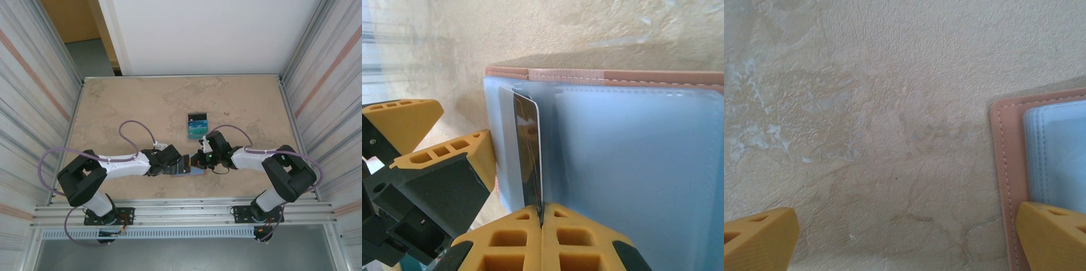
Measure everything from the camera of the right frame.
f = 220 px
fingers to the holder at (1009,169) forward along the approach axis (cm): 1.1
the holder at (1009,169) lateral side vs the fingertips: right
